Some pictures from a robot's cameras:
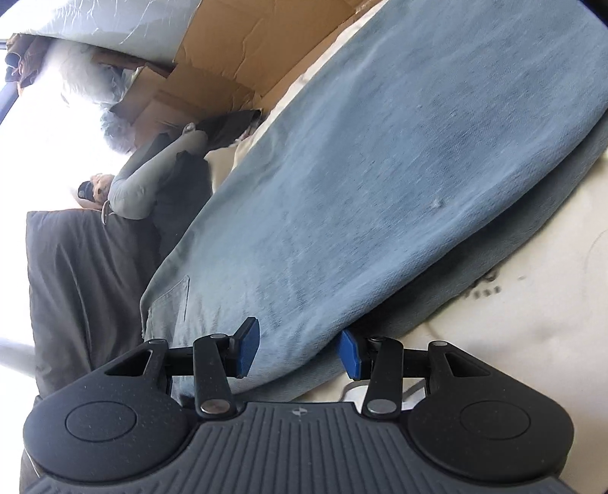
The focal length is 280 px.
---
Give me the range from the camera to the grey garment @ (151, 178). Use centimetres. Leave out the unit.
47.3
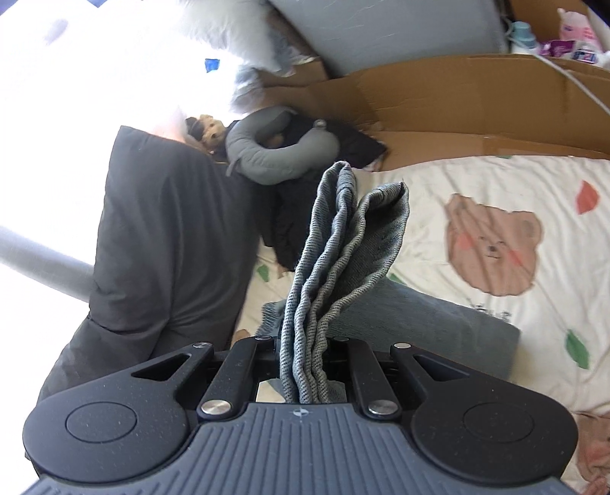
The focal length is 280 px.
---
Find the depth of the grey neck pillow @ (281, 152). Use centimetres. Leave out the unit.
63.0
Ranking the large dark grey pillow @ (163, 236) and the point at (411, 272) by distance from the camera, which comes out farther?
large dark grey pillow @ (163, 236)
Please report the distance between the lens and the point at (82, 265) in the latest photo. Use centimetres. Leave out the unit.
57.8
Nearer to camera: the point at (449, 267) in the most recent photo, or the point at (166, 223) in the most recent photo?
point at (449, 267) in the most recent photo
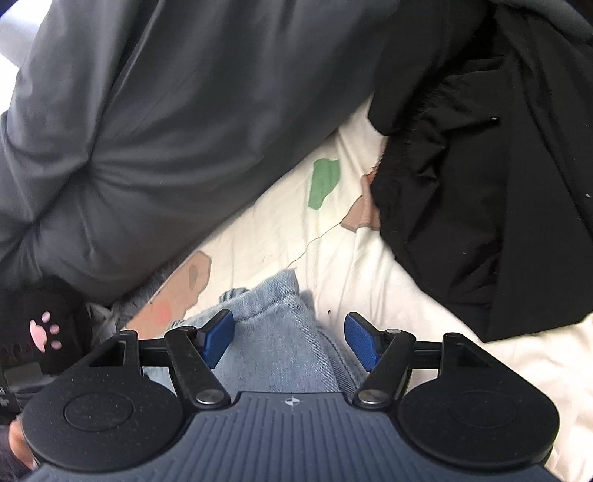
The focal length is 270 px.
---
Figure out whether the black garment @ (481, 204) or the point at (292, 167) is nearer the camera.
black garment @ (481, 204)
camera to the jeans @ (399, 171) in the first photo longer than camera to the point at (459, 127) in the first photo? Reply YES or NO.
YES
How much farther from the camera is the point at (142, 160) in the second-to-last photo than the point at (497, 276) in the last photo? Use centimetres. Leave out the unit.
43.9
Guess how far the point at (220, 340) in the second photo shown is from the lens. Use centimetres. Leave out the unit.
74.0
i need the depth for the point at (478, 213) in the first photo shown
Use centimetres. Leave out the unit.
10.6
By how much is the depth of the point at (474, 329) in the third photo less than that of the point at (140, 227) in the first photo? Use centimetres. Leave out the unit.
43.2
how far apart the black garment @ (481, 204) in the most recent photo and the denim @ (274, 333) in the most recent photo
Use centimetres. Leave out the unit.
13.8
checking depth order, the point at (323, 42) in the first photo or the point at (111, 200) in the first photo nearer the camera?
point at (323, 42) in the first photo
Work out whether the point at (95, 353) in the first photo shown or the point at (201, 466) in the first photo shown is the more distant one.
point at (95, 353) in the first photo shown
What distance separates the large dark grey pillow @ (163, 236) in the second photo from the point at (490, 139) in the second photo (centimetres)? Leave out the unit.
80.4
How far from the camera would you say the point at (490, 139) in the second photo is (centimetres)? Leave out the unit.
52.1
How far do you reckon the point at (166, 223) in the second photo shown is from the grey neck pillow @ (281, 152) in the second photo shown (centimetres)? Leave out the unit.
32.2
